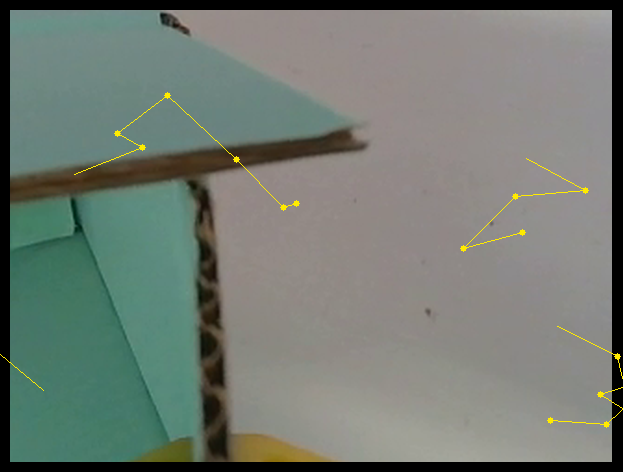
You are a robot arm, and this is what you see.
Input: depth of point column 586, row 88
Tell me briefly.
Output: Somewhere near 12.3 inches.
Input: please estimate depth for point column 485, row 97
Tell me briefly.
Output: Close to 12.5 inches.
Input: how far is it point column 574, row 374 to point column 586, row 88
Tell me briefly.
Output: Somewhere around 4.7 inches.
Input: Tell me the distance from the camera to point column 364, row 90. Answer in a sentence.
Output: Point column 364, row 90 sits about 13.0 inches away.
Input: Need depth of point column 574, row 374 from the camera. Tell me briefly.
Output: Estimated at 10.4 inches.
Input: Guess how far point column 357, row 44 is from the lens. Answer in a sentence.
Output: Its depth is about 13.4 inches.
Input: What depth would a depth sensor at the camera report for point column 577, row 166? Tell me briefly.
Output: Roughly 11.7 inches.
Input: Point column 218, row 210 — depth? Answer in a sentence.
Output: Point column 218, row 210 sits about 12.3 inches away.
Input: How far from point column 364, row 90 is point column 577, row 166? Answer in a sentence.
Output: My estimate is 3.7 inches.
